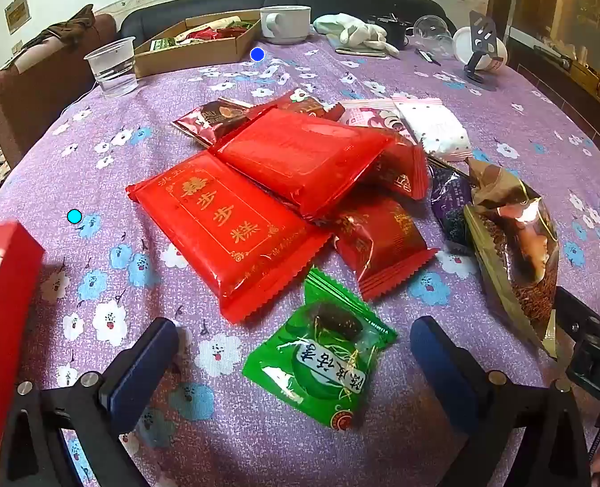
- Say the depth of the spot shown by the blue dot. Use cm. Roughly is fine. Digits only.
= 31
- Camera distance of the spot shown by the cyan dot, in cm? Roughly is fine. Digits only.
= 15
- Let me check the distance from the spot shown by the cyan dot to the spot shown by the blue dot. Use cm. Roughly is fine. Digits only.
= 31
